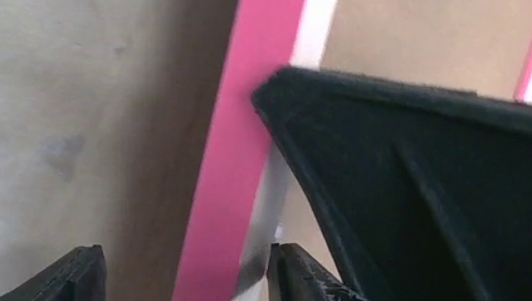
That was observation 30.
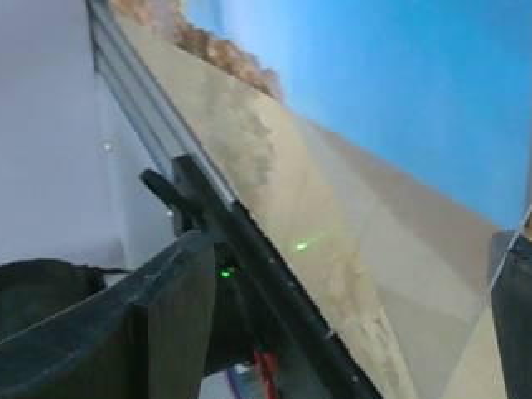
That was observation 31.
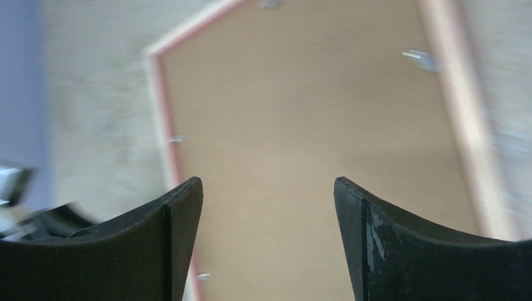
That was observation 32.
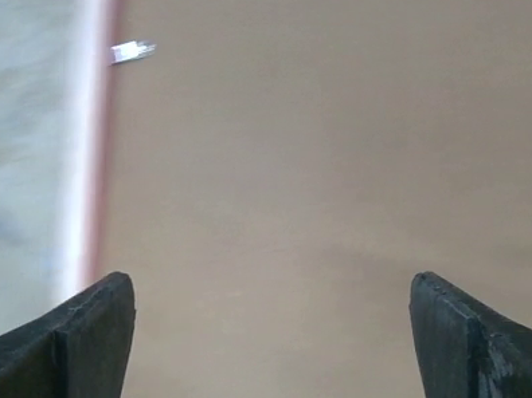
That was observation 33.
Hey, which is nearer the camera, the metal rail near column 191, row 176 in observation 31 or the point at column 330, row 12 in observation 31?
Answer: The point at column 330, row 12 in observation 31.
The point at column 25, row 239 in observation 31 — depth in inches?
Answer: Roughly 27.7 inches.
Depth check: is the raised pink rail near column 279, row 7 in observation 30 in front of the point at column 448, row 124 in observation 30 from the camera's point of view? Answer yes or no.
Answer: No.
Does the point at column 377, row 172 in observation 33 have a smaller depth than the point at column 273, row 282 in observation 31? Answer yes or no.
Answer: Yes.
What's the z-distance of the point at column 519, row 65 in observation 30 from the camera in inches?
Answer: Roughly 16.5 inches.
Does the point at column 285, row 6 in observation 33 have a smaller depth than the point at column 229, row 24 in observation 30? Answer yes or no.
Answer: No.
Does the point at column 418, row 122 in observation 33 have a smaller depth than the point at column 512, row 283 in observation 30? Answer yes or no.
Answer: No.
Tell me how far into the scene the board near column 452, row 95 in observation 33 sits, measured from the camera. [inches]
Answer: Roughly 9.9 inches.
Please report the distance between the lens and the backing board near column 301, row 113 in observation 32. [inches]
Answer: Roughly 10.8 inches.
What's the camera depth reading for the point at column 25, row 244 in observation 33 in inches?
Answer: Roughly 12.0 inches.
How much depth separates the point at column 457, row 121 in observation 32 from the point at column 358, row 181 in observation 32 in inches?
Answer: Roughly 1.6 inches.
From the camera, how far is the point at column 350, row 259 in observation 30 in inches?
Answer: Roughly 4.6 inches.
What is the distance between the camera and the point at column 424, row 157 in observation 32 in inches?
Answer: Roughly 8.5 inches.
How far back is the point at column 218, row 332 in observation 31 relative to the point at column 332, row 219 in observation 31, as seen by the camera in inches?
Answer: Roughly 3.0 inches.
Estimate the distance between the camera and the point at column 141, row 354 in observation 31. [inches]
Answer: Roughly 4.0 inches.
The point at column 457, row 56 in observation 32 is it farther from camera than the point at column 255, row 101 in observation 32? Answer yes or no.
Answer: No.
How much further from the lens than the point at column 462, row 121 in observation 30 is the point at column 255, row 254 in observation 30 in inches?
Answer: Roughly 1.5 inches.
